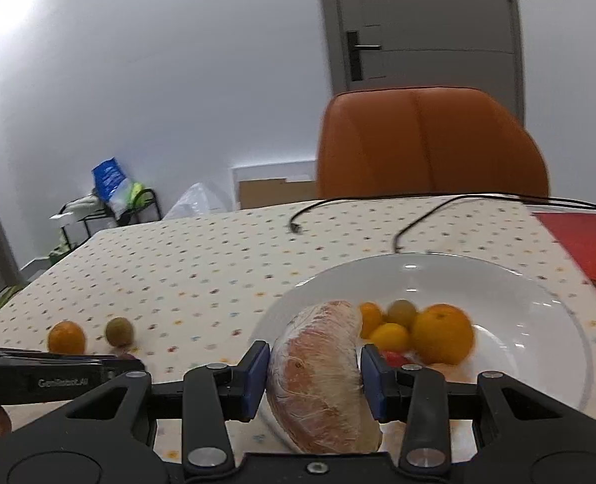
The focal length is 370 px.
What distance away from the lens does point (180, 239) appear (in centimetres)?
50.5

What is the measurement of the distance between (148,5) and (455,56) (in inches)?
58.87

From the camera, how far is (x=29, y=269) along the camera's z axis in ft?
7.63

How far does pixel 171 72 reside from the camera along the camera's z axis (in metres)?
1.65

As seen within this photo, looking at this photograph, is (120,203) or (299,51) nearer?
(299,51)

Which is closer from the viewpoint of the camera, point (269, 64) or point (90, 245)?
point (90, 245)

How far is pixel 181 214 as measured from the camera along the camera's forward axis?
1.70 meters

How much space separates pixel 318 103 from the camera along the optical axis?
160.7 cm

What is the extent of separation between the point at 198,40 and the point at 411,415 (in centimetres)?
186.7

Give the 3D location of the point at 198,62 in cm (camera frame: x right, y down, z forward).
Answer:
(-48.4, -86.8, 160.7)

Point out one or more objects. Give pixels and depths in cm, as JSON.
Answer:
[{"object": "white plate", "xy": [457, 271], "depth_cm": 27.1}, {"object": "plastic-wrapped pink citrus segment", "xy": [322, 370], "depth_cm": 11.2}]

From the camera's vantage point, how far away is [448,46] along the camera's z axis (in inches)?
54.43

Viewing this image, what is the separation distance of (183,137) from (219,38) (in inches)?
20.98

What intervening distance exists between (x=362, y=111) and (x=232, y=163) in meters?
1.26

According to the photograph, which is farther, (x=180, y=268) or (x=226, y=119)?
(x=226, y=119)

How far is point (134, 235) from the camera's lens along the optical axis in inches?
22.07

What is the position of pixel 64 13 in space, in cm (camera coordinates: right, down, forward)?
(-136.7, -134.4, 154.3)

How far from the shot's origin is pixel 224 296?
35.0 cm
